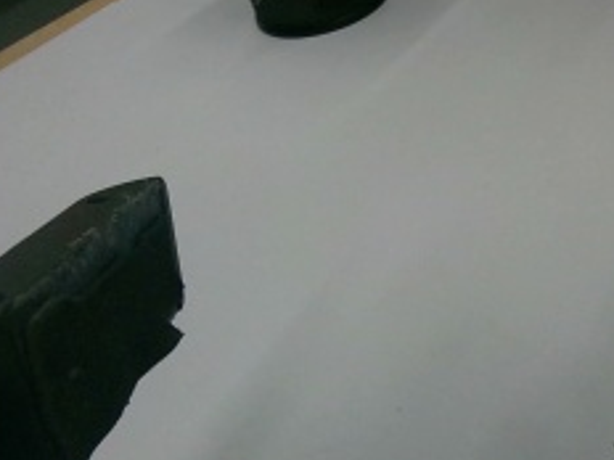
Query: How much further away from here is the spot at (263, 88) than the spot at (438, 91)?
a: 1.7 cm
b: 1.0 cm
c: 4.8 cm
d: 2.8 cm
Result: c: 4.8 cm
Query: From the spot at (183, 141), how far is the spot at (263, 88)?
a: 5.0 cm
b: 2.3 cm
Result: a: 5.0 cm
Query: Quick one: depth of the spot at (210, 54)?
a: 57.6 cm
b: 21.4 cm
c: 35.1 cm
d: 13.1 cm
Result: c: 35.1 cm
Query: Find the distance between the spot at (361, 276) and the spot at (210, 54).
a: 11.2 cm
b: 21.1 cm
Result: b: 21.1 cm
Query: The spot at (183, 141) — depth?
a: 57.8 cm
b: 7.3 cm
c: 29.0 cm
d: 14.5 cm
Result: c: 29.0 cm
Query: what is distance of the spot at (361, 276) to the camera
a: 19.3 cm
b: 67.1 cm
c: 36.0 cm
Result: a: 19.3 cm
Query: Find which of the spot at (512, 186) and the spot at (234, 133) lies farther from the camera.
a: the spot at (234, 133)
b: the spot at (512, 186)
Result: a: the spot at (234, 133)
